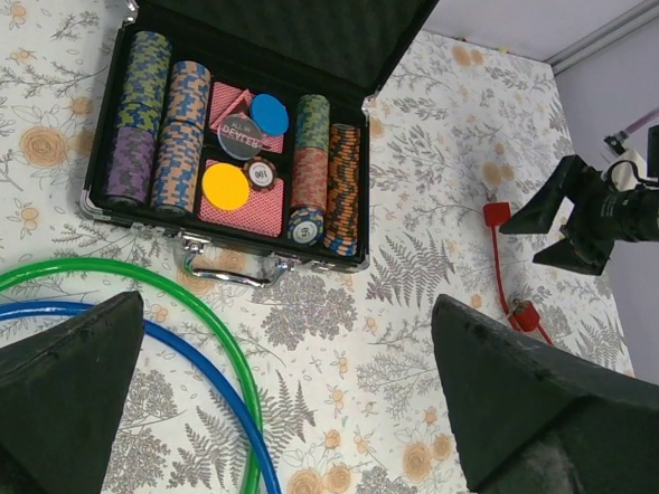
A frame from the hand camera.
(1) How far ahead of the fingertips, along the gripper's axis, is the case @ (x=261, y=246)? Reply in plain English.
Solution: The case @ (x=261, y=246) lies ahead of the gripper tips, along the gripper axis, by 21.9 centimeters.
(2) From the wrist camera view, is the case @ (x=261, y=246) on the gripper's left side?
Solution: yes
